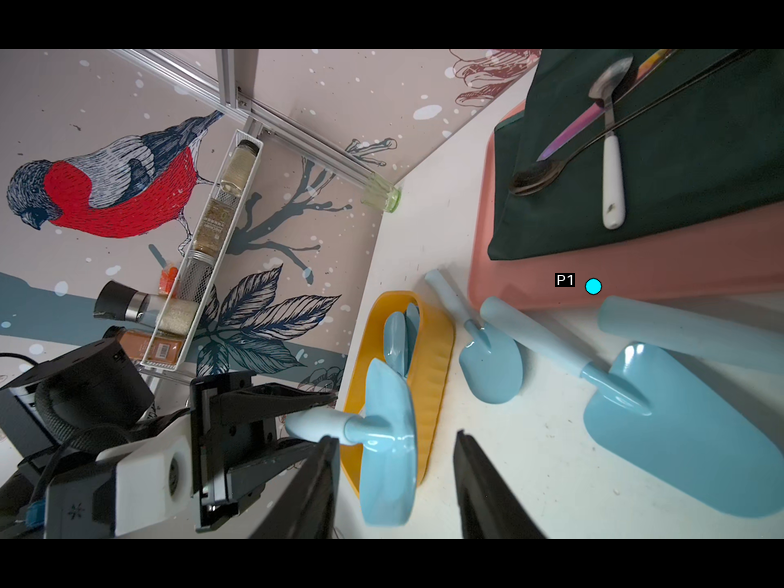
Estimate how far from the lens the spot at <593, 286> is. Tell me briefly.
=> The camera is 0.232 m from the spot at <593, 286>.
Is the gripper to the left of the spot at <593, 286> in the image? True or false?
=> true
